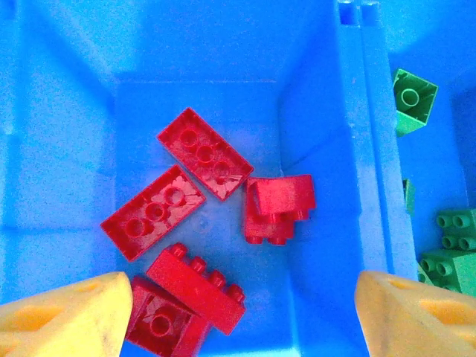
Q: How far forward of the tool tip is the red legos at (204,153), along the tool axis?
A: 12.4 cm
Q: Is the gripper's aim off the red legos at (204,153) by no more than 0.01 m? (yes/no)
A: no
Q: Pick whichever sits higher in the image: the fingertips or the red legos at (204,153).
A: the red legos at (204,153)
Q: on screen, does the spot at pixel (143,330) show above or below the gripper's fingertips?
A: below
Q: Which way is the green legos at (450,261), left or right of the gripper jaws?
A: right
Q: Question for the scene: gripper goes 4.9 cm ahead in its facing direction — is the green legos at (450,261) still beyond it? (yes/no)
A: yes
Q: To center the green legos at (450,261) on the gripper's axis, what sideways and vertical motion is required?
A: 14.3 cm right; 6.6 cm down
